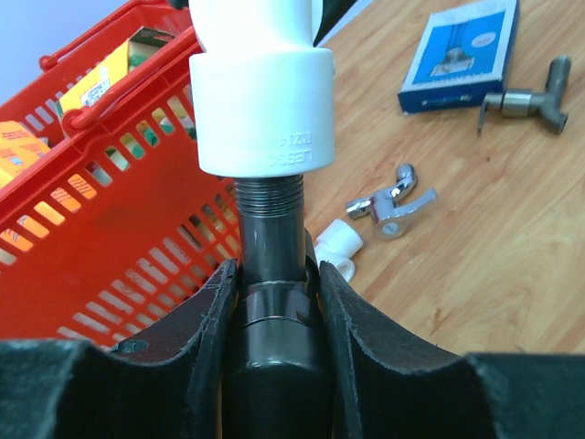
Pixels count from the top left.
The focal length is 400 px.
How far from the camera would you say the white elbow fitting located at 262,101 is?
Approx. 8.8 centimetres
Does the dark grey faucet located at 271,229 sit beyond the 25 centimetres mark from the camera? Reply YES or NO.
NO
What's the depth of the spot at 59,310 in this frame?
Approx. 33.7 centimetres
